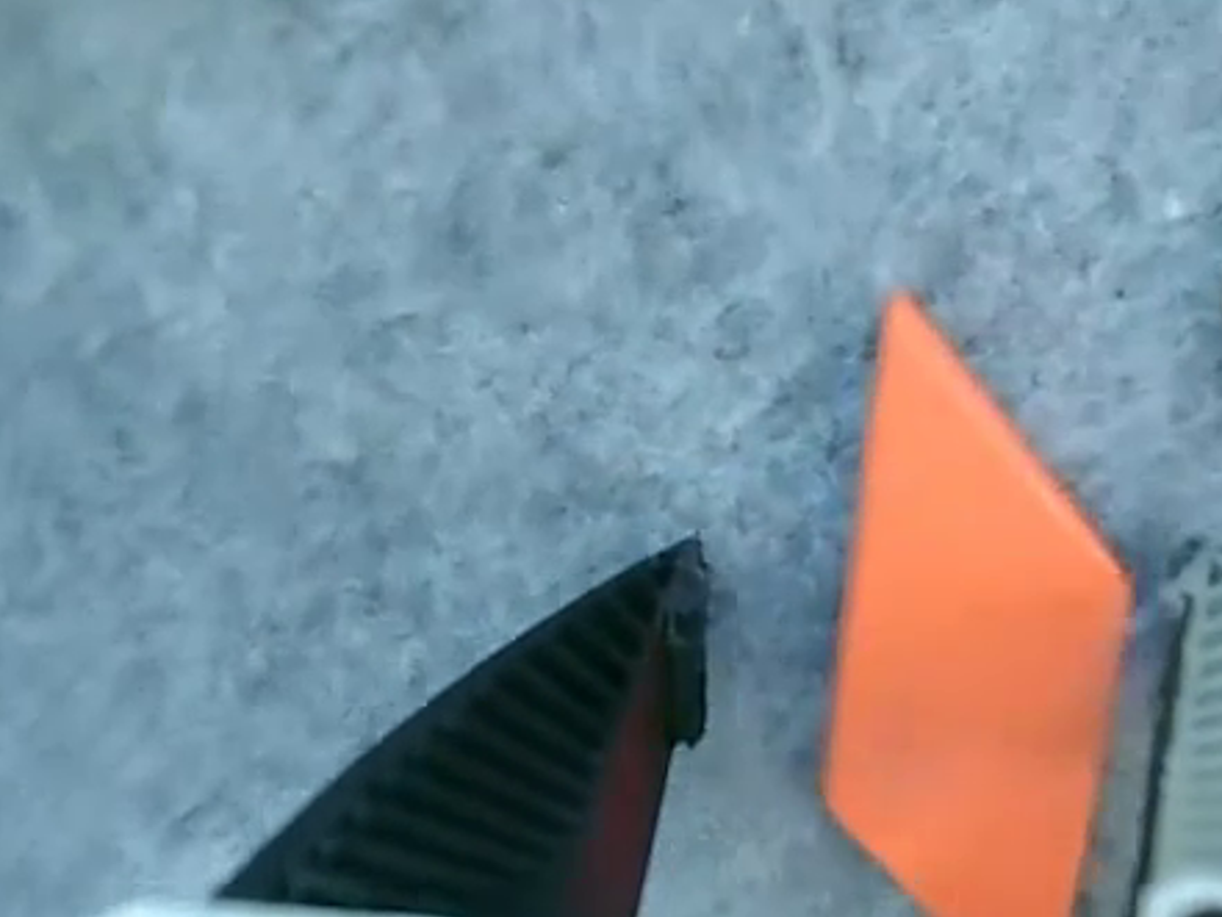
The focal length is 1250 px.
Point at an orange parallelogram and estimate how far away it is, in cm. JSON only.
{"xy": [987, 599], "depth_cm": 10.7}
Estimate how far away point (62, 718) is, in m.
0.129
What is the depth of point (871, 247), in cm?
10.5
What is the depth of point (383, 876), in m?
0.079
